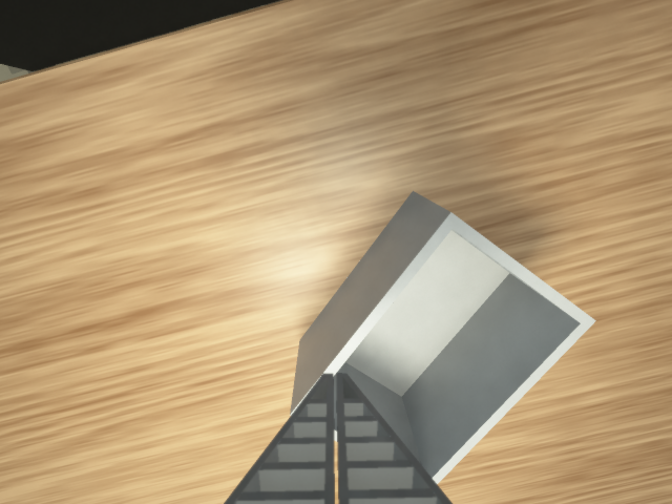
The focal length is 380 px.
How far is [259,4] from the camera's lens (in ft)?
3.283

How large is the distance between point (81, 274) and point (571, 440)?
0.410m

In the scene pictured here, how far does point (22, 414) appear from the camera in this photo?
0.980 ft

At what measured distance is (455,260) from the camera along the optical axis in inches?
10.59

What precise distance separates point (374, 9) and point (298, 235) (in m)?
0.147

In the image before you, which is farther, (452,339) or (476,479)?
(476,479)

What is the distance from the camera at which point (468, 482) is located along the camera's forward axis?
1.082 ft

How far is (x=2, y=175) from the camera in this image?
0.812 feet

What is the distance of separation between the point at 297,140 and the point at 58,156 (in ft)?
0.511

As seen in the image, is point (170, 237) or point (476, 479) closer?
point (170, 237)

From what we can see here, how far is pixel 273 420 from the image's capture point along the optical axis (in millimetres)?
306

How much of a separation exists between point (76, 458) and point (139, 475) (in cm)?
5.2

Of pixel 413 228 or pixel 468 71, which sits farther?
pixel 468 71

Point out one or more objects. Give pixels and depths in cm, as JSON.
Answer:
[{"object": "bin", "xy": [438, 333], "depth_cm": 28.5}]

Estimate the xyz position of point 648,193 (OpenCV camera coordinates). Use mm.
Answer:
(217, -40, 262)

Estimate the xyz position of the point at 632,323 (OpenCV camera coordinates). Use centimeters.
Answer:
(22.8, 5.5, 29.0)

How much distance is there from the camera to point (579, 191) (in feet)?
0.854

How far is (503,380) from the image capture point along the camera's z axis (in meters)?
0.219
